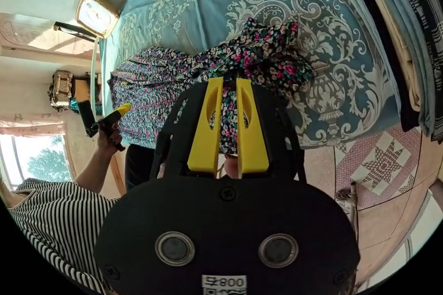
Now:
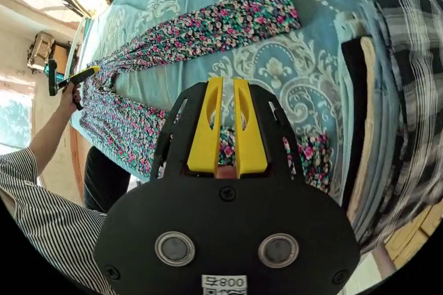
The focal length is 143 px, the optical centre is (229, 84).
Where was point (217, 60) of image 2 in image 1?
[230, 2]
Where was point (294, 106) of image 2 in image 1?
[307, 7]
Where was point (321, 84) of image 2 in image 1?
out of view
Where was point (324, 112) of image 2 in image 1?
[334, 3]
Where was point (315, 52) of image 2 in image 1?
out of view
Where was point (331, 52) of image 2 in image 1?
out of view
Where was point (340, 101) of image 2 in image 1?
out of view
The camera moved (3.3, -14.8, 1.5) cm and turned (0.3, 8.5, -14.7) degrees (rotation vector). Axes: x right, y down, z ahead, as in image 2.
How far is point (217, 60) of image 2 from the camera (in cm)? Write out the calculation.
In image 1: (230, 2)
Lens distortion: too large to triangulate
Depth ≈ 31.1 cm
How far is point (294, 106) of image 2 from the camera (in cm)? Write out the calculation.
In image 1: (307, 7)
Lens distortion: too large to triangulate
Depth ≈ 24.0 cm
